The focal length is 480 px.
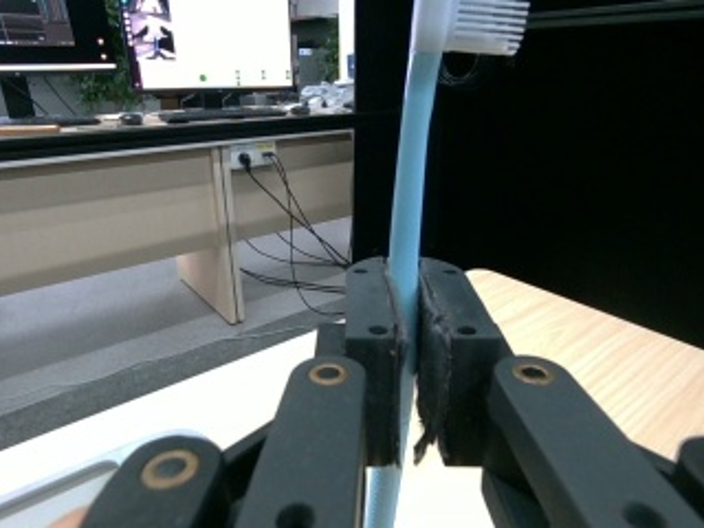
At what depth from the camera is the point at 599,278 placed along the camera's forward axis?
114.4 centimetres

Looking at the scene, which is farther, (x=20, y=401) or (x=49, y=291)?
(x=49, y=291)

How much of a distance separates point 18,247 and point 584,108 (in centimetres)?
150.4

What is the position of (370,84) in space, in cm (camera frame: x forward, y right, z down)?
(134.7, 5.3, -50.6)

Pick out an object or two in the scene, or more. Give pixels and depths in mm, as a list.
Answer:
- light-blue plastic toothbrush (403, 207): 94 mm

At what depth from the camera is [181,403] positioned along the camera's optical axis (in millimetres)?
431

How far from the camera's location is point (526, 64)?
1165 mm

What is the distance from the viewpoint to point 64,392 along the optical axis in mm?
1478

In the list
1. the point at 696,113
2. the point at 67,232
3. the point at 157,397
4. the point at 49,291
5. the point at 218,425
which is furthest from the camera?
the point at 49,291

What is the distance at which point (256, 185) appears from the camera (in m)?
1.68

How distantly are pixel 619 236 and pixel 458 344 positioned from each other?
1.17m

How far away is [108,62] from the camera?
1688mm

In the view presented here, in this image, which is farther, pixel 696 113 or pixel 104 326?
pixel 104 326

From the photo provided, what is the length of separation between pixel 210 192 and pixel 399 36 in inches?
30.63

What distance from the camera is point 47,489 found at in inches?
8.37

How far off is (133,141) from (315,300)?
113.5 cm

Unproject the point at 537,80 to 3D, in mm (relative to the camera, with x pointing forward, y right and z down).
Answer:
(1153, 455, -449)

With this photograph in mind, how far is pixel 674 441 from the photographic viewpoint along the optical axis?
0.38m
